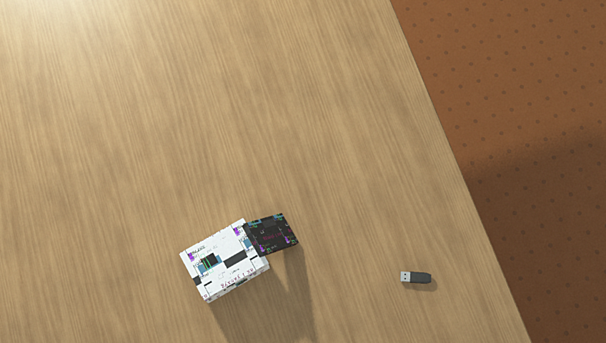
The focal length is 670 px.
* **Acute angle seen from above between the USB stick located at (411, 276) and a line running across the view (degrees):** 4°
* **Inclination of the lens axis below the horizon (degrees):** 74°
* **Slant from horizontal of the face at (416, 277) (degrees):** 2°
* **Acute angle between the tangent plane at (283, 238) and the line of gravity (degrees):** 42°
